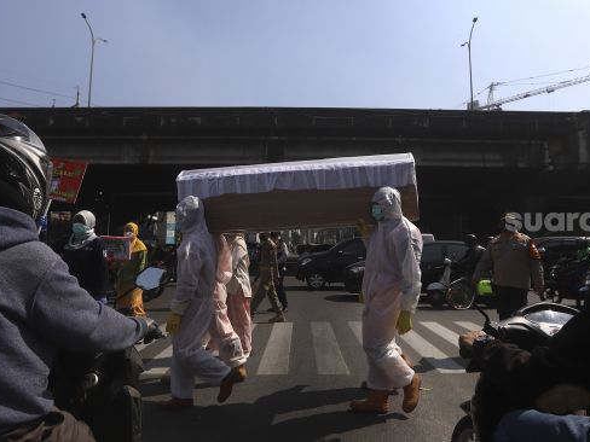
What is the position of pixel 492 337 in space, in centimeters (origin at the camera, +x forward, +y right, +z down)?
(233, 88, 52)

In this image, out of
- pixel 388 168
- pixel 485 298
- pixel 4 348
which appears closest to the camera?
pixel 4 348

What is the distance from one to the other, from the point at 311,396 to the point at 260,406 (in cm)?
60

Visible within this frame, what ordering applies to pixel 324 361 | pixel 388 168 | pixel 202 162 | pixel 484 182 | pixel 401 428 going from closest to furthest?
1. pixel 401 428
2. pixel 388 168
3. pixel 324 361
4. pixel 202 162
5. pixel 484 182

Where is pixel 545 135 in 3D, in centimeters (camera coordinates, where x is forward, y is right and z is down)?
(2572, 1226, -417)

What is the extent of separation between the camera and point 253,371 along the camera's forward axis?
261 inches

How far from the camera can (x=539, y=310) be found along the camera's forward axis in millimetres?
2581

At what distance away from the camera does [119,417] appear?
2.01 metres

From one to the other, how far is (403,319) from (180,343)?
2.11 meters

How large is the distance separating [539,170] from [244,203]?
24438 mm

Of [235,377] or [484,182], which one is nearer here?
[235,377]

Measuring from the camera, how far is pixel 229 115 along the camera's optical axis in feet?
82.9

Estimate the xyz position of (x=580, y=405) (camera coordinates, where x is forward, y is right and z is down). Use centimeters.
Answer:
(145, 79, 51)

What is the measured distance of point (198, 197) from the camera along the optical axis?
5.64 meters

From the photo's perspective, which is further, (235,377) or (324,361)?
(324,361)

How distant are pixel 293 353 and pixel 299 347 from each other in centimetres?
47

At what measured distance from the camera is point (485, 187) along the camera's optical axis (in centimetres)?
3340

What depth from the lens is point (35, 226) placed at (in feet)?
5.78

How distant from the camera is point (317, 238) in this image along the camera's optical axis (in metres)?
77.5

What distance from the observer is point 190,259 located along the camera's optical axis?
16.8 ft

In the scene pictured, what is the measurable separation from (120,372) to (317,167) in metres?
3.80

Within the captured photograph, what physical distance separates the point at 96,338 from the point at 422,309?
1230 centimetres

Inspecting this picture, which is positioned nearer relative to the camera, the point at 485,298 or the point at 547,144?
the point at 485,298
